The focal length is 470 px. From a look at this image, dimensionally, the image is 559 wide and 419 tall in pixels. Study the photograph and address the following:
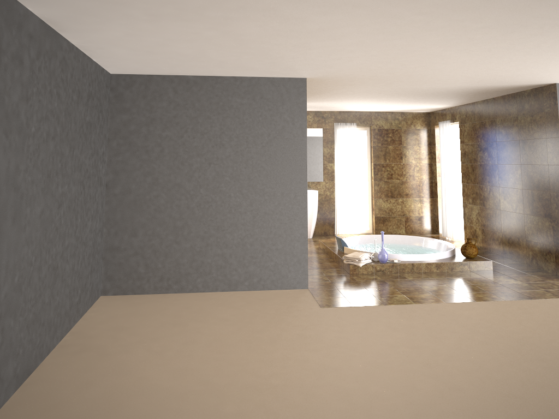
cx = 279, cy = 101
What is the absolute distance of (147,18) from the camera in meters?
3.39

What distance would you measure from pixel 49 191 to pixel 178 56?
170cm

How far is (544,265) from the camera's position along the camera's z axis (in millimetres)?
6395

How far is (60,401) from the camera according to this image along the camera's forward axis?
294 cm

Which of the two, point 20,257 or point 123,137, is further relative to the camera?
point 123,137

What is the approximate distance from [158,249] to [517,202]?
5180 mm

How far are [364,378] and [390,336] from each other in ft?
2.77

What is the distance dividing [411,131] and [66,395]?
8.11 m

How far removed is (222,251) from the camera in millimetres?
5437

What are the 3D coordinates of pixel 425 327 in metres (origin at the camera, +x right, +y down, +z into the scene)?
(1.31, 2.03, 4.24)

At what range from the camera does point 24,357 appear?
320 centimetres

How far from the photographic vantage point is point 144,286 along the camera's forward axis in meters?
5.29

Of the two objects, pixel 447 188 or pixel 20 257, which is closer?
pixel 20 257

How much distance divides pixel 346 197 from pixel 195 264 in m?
4.76

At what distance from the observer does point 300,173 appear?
566 cm

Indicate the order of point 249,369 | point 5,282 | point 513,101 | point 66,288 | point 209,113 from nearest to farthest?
point 5,282
point 249,369
point 66,288
point 209,113
point 513,101

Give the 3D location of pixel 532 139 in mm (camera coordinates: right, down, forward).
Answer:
(3582, 543, 6679)

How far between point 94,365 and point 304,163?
9.88 feet

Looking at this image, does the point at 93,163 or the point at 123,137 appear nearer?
the point at 93,163

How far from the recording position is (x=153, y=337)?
13.1 ft

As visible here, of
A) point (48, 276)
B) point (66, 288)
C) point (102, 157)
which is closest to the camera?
point (48, 276)

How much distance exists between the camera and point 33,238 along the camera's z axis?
331 centimetres

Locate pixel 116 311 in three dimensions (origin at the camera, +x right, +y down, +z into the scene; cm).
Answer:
(-162, 209, 468)
